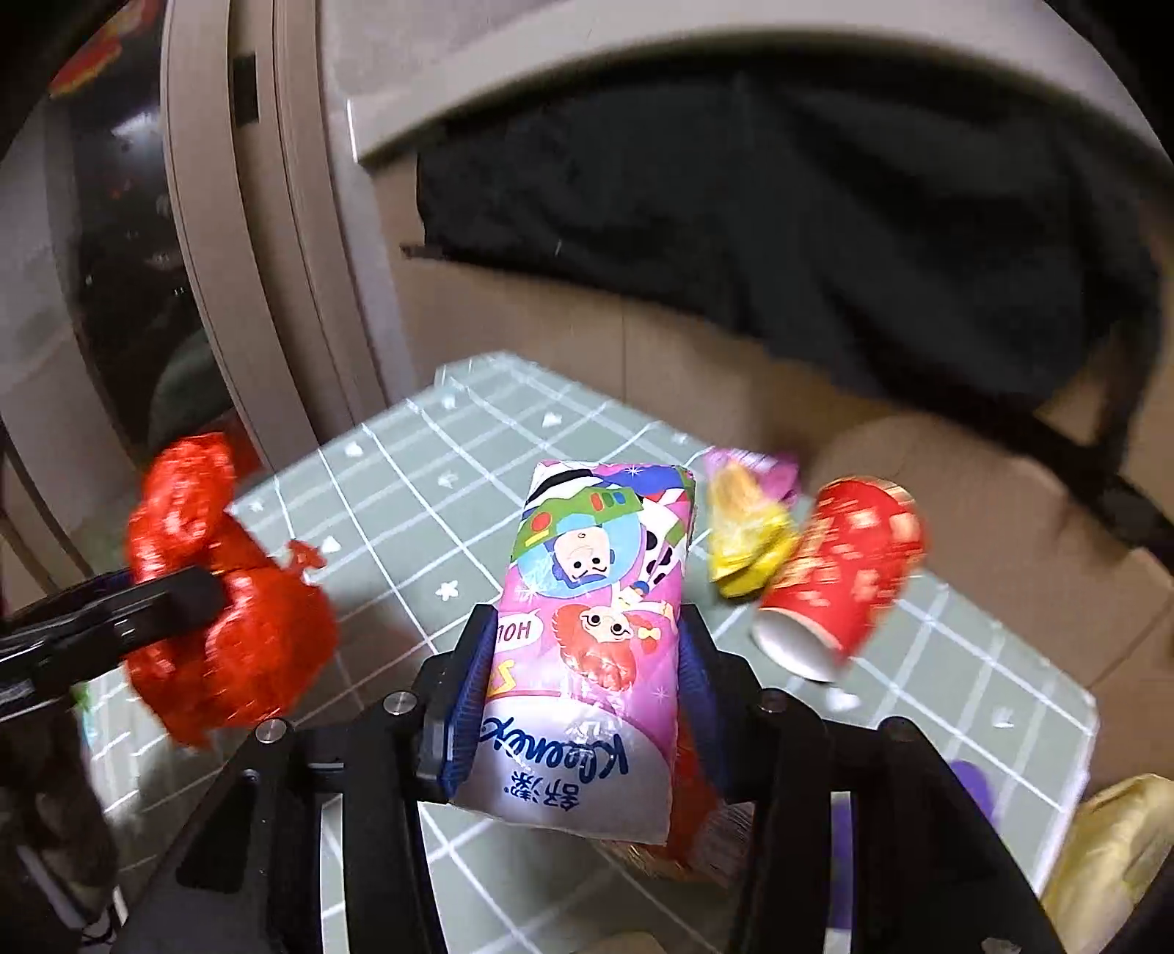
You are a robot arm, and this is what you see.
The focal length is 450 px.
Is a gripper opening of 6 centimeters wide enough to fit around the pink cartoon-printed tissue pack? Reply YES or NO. YES
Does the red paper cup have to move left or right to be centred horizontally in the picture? left
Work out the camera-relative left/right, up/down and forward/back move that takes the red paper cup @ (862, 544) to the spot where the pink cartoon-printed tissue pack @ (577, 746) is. left 12.2 centimeters / down 3.1 centimeters / back 8.6 centimeters
